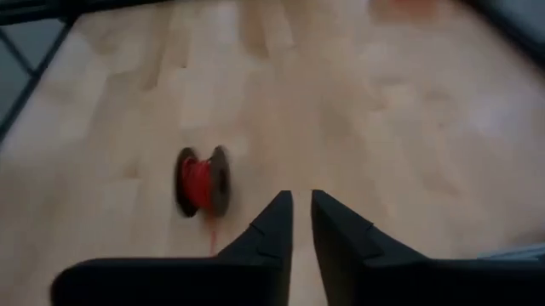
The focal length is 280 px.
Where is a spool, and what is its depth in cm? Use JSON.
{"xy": [201, 175], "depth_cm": 23.9}
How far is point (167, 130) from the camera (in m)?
0.35
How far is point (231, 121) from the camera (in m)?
0.35
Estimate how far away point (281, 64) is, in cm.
40.9
